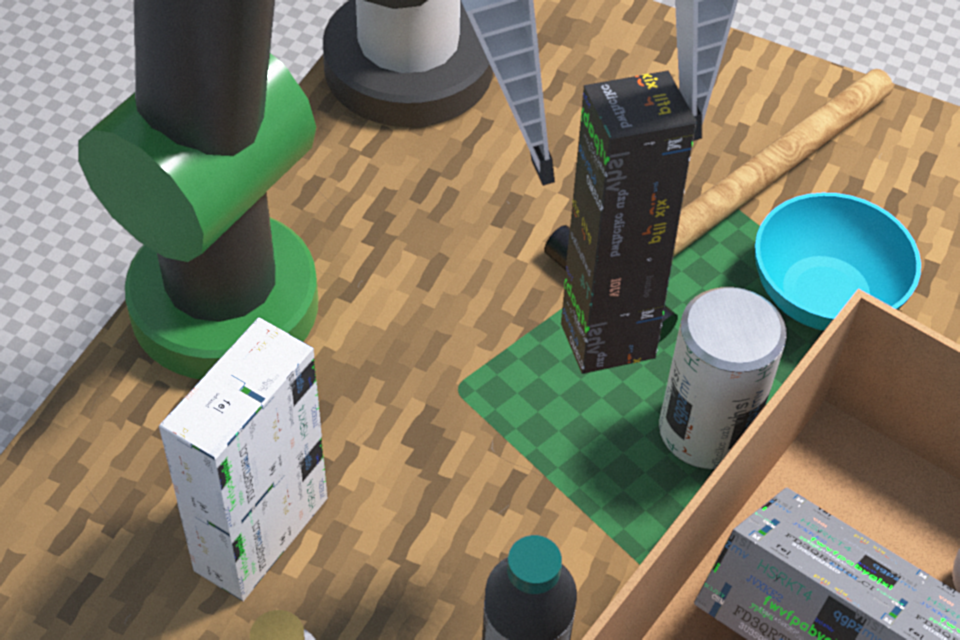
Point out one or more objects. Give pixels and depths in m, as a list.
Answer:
- bowl [834, 256]: 1.183 m
- can [720, 373]: 0.983 m

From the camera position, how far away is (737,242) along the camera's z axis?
1.195 m

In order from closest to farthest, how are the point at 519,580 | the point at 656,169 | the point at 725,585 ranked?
1. the point at 656,169
2. the point at 519,580
3. the point at 725,585

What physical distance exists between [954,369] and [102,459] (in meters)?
0.559

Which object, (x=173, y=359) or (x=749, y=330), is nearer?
(x=749, y=330)

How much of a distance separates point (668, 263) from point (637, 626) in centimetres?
25.4

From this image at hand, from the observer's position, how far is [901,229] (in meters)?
1.148

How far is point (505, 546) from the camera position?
1.034 meters

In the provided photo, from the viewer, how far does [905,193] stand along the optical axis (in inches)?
48.44

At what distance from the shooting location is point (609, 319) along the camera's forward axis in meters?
0.841

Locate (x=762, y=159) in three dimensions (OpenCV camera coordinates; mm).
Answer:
(216, -122, 1213)

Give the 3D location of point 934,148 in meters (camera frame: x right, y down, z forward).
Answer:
(0.360, -0.136, 1.260)

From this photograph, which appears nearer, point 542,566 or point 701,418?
point 542,566

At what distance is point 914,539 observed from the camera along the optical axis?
1042 mm

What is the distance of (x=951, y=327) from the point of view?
1153 mm

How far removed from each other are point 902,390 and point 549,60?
1.408 feet

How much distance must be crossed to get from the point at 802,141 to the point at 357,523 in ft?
1.527

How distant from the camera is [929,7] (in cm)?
226.3
